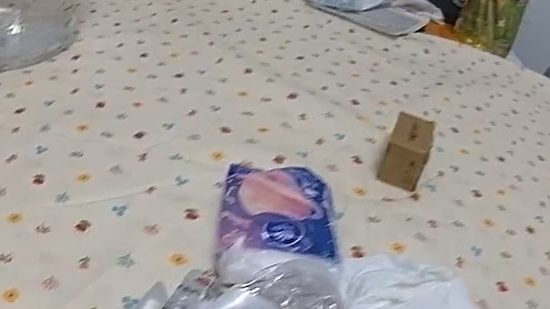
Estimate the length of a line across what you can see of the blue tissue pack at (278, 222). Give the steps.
True span ≈ 5.7 cm
Edges: (218, 222), (332, 222)
Span in the image = 332 - 218 = 114 px
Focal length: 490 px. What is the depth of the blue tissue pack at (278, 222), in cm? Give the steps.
Distance from the camera = focal length × true span / span in the image = 490 × 5.7 / 114 = 24.5 cm
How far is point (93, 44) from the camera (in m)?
0.38
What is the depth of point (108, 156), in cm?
27.5
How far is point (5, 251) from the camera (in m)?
0.21
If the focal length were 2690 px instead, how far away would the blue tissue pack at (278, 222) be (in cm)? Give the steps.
Distance from the camera = focal length × true span / span in the image = 2690 × 5.7 / 114 = 134.5 cm
